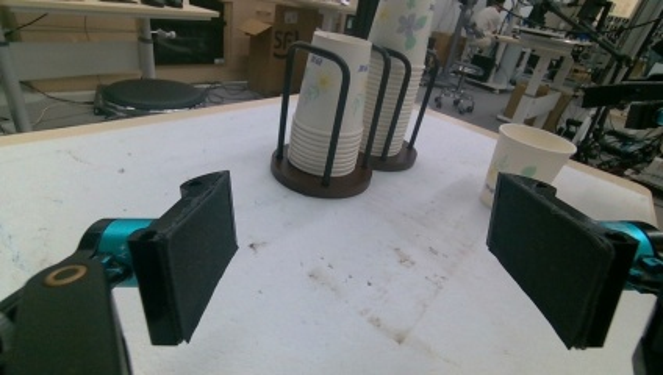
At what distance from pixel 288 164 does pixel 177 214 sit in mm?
272

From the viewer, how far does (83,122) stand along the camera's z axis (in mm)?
1807

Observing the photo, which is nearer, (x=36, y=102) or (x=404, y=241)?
(x=404, y=241)

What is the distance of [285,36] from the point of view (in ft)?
8.641

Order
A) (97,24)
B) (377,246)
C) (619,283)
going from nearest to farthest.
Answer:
(619,283), (377,246), (97,24)

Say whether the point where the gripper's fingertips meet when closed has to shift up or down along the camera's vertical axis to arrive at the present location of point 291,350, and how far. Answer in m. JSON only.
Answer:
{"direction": "down", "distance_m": 0.081}

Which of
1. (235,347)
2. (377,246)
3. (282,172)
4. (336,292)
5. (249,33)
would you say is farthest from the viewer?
(249,33)

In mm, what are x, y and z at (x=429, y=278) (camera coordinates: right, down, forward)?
(72, 68, 252)

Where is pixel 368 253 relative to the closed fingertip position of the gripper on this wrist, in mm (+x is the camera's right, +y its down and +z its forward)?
(19, 44, 151)

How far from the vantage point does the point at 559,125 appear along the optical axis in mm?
2899

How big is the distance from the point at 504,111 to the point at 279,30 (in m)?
2.314

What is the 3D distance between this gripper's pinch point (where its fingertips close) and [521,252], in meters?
0.048

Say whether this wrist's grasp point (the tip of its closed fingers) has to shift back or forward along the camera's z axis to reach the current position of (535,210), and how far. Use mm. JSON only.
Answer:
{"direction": "back", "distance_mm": 29}

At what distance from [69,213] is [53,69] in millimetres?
2058

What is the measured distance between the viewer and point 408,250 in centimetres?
27.6

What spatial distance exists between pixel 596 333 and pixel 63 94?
2.561 m

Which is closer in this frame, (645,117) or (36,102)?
(645,117)

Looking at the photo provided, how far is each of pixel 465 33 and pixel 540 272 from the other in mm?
4490

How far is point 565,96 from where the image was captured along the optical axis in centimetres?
269.8

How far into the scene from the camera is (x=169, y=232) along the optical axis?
6.8cm

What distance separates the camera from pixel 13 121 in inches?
56.14

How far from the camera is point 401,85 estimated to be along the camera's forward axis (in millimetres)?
356

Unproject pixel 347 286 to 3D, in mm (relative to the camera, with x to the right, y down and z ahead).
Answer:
(11, 67, 231)

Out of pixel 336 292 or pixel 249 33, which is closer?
pixel 336 292

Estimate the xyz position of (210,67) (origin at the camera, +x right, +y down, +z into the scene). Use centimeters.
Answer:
(-102.1, -100.7, 284.4)

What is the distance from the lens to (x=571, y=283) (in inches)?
2.82

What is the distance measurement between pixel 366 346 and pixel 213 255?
0.140 metres
